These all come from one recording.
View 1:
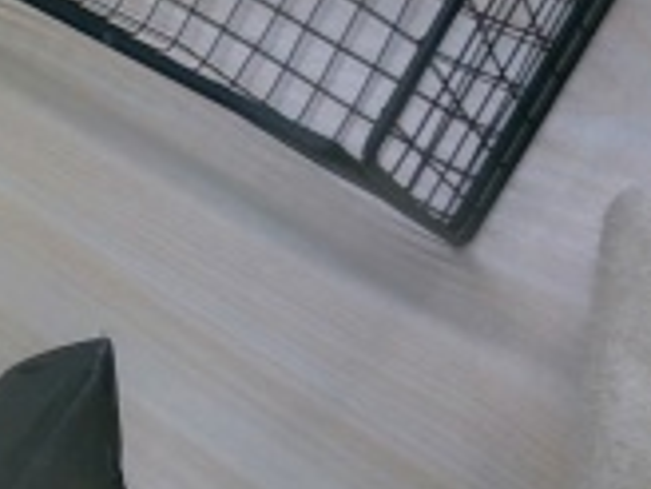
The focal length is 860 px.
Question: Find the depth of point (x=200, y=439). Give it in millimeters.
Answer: 240 mm

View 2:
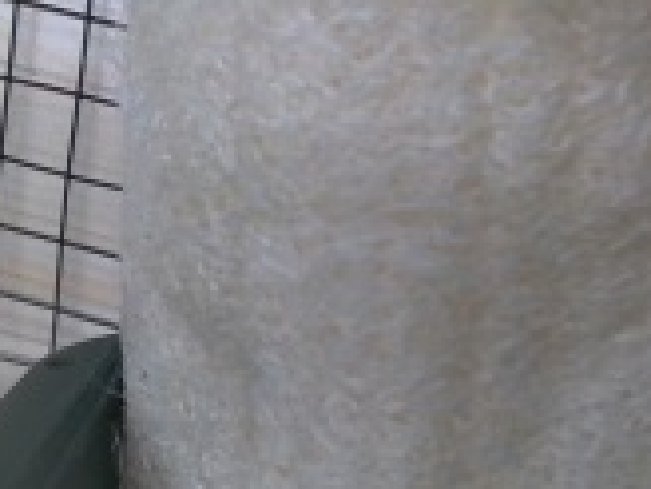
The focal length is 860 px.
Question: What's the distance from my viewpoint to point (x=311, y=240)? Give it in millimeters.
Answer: 64 mm

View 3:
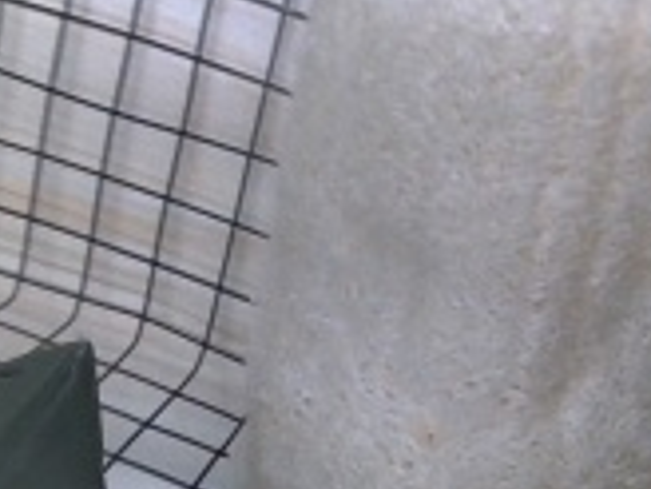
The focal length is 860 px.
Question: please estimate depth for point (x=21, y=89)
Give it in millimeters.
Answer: 168 mm

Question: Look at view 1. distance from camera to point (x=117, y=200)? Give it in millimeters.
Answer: 269 mm

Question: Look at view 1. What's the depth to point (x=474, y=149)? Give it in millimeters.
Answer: 225 mm

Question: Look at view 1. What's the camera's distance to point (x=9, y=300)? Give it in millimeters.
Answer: 278 mm

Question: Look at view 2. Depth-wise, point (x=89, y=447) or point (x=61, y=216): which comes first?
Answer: point (x=89, y=447)

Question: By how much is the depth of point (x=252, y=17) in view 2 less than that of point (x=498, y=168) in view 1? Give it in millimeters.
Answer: 156 mm

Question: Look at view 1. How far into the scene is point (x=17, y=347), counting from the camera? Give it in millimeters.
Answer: 273 mm

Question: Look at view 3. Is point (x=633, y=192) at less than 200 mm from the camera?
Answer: yep

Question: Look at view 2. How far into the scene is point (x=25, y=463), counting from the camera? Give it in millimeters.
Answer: 72 mm

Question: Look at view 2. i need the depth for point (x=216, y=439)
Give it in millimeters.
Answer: 70 mm

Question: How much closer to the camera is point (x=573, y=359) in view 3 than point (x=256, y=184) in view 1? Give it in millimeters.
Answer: 156 mm

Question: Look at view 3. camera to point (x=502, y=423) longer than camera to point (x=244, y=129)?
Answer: nope

